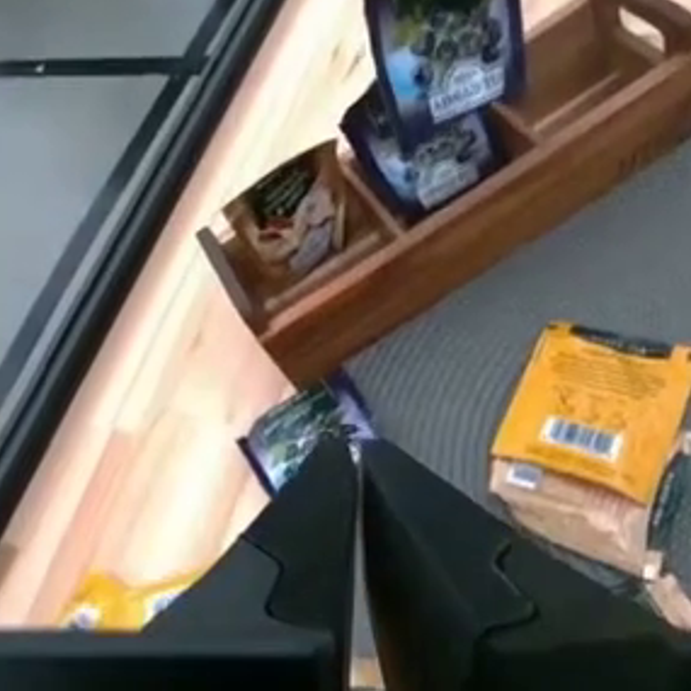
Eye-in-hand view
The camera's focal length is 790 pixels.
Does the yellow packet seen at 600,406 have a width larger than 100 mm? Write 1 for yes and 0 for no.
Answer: 0
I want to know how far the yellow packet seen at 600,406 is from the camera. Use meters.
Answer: 0.327 m
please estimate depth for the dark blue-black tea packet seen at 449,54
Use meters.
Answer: 0.290 m
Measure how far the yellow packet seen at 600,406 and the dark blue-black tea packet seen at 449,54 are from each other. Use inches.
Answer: 6.1 in
